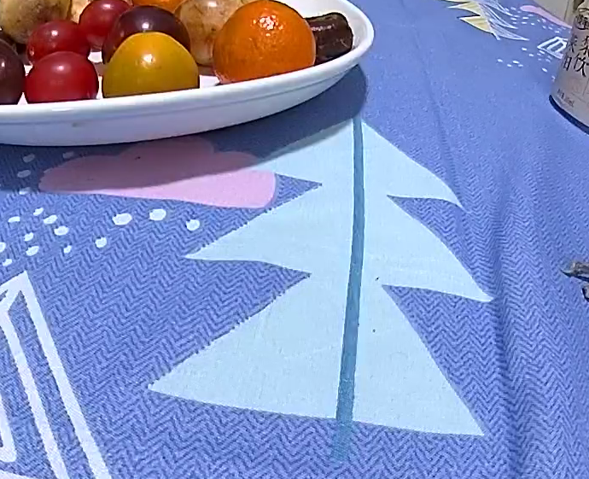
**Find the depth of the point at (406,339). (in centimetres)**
15.1 cm

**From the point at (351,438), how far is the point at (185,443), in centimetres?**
4.1 cm

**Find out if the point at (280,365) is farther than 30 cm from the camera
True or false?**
false

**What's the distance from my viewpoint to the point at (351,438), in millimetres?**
123 mm

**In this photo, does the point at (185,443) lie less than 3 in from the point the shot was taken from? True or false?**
false

